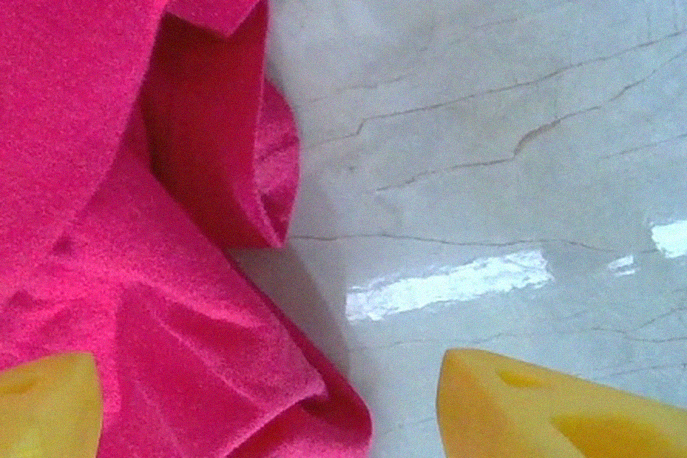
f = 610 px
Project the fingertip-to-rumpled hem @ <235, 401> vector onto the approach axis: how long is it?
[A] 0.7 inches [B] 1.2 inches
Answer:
B
